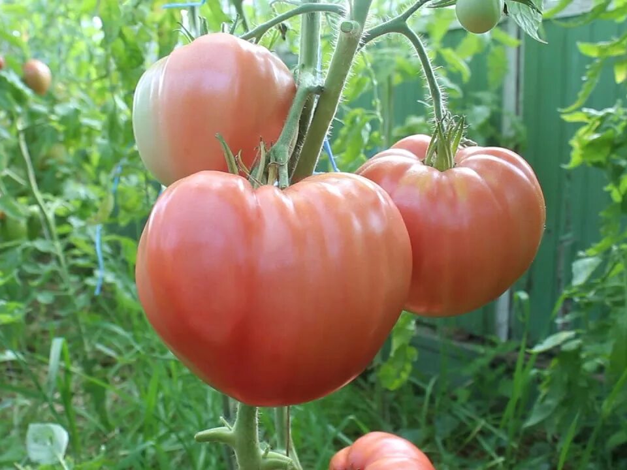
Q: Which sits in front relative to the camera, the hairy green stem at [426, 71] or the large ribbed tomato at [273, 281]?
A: The large ribbed tomato
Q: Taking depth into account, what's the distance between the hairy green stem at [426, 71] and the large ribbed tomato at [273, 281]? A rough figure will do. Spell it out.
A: Fourteen centimetres
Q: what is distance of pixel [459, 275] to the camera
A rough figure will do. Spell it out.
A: Thirty-three centimetres
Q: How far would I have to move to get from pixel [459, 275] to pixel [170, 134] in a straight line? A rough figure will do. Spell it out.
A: Thirteen centimetres
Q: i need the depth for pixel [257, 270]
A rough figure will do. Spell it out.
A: Twenty-eight centimetres
